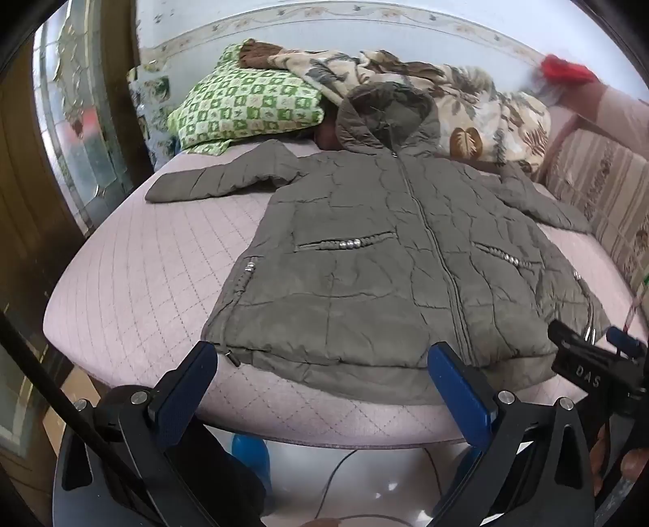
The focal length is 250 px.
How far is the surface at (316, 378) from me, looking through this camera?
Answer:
~21.2 centimeters
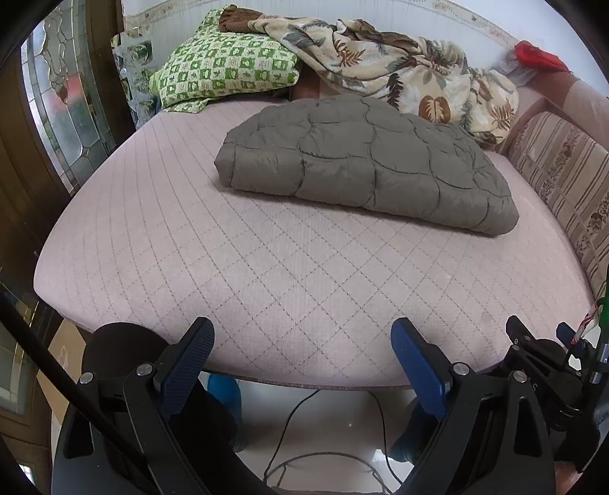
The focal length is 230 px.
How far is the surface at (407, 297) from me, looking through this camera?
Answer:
~26.1 centimeters
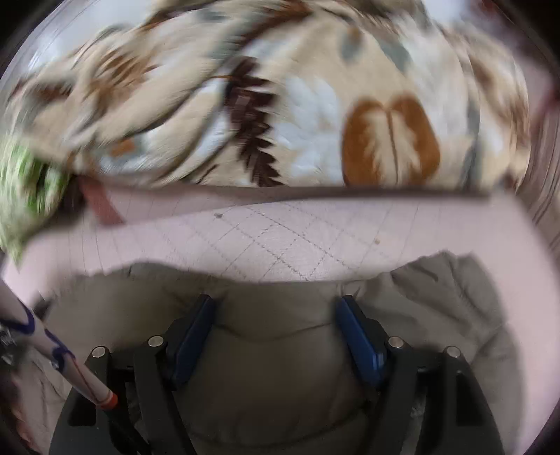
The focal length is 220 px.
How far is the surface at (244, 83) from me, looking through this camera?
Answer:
~16.5 centimeters
